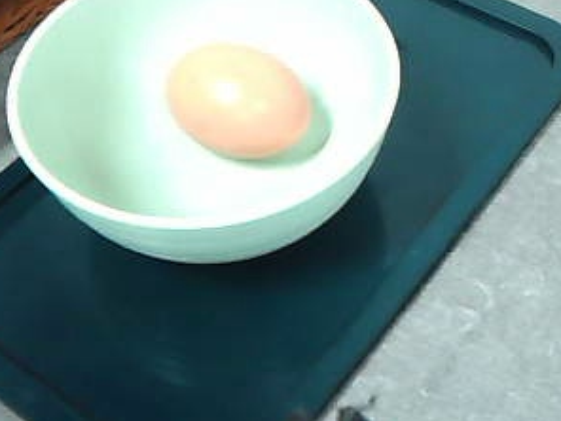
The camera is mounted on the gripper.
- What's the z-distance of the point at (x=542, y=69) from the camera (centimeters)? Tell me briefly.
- The range from the camera to the point at (x=542, y=69) is 37.1 cm.
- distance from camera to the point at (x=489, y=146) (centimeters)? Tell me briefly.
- Relative to the camera, the point at (x=489, y=146) sits at a depth of 34.5 cm.
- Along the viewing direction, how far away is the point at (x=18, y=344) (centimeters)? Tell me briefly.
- The depth of the point at (x=18, y=344) is 30.9 cm.
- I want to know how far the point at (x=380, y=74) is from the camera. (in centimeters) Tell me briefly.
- The z-distance from the camera to the point at (x=380, y=74) is 30.4 cm.
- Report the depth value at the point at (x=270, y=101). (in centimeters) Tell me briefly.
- The point at (x=270, y=101) lies at roughly 32.0 cm from the camera.
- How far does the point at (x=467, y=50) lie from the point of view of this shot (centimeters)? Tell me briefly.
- In this image, the depth of the point at (x=467, y=50) is roughly 38.2 cm.
